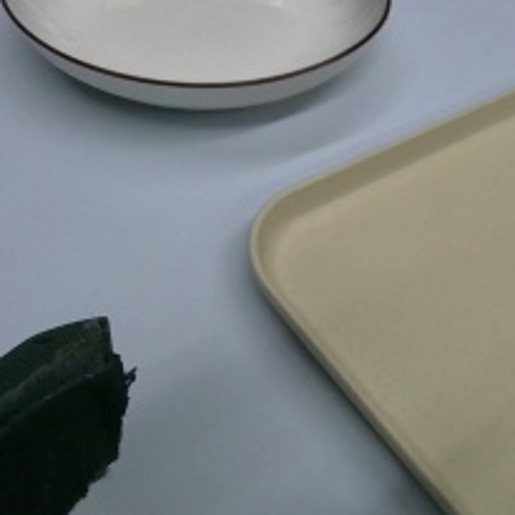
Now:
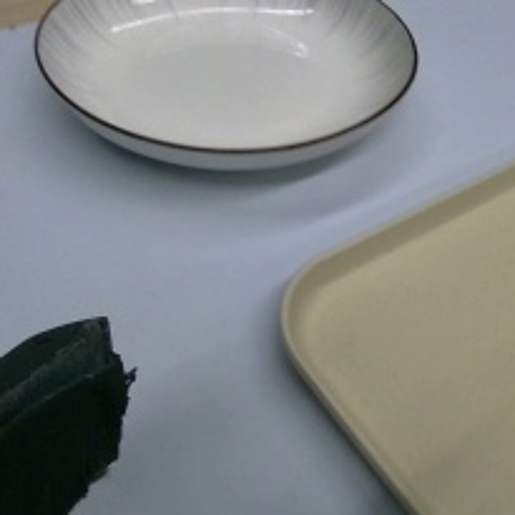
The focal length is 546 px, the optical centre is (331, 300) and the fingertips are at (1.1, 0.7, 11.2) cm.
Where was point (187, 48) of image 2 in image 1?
out of view
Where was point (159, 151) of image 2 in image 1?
[130, 88]
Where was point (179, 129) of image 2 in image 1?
[149, 64]
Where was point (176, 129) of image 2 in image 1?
[146, 64]
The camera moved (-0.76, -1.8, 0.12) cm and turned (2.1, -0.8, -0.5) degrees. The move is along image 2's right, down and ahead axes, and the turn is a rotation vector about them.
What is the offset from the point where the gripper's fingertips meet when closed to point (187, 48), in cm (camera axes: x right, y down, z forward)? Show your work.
In image 1: out of view, so can't triangulate
Estimated depth ≈ 30.0 cm
Right of the camera = (x - centre x) × depth / focal length = (187 - 331) × 30.0 / 546 = -7.9 cm
Down from the camera = (y - centre y) × depth / focal length = (48 - 300) × 30.0 / 546 = -13.8 cm
Offset = (right, down, depth) - fingertips = (-7.9, -13.8, 30.0) - (1.1, 0.7, 11.2) = (-9.0, -14.5, 18.8) cm
Is that point where the fingertips would close? no
